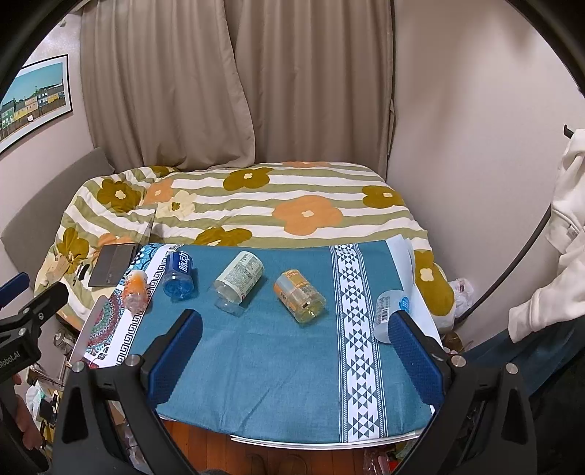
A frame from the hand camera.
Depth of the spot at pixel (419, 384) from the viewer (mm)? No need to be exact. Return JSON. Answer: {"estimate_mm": 71}
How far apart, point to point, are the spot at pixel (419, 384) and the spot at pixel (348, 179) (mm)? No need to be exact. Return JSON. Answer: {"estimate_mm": 1213}
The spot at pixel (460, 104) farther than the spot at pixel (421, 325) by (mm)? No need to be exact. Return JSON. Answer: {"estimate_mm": 285}
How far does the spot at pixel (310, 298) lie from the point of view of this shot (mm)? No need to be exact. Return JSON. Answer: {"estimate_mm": 353}
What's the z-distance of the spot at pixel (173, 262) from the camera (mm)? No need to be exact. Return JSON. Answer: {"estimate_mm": 415}
